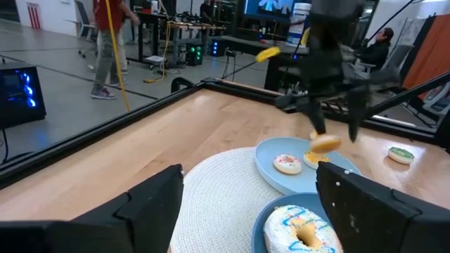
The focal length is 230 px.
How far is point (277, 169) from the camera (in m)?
0.40
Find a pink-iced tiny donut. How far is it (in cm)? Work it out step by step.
Pixel: (287, 164)
Opposite edges: (273, 164), (300, 164)
Span in pixels = 300 - 273 = 27 px
True span ≈ 4.7 cm
Depth = focal length · true span / span in pixels = 230 · 4.7 / 27 = 40.0 cm
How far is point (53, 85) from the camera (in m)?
2.85
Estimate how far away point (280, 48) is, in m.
1.12
